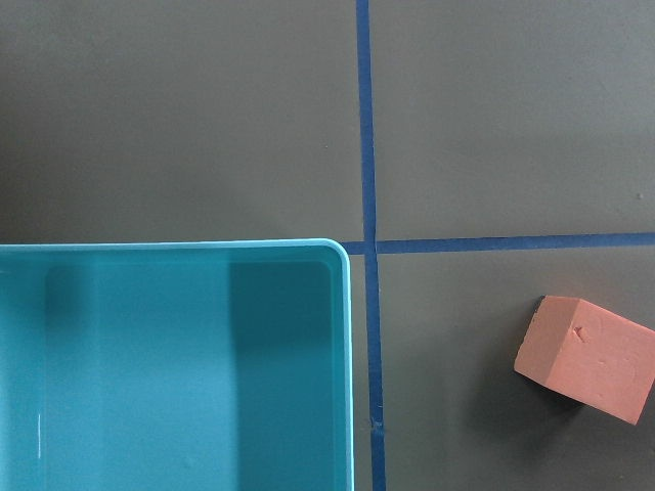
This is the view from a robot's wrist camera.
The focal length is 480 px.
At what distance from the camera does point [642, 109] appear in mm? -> 369 millimeters
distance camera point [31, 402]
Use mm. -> 356 millimeters
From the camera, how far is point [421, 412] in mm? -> 362 millimeters
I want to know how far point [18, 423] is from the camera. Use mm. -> 348 millimeters
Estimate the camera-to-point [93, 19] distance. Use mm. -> 378 millimeters
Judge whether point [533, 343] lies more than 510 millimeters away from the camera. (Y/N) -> N
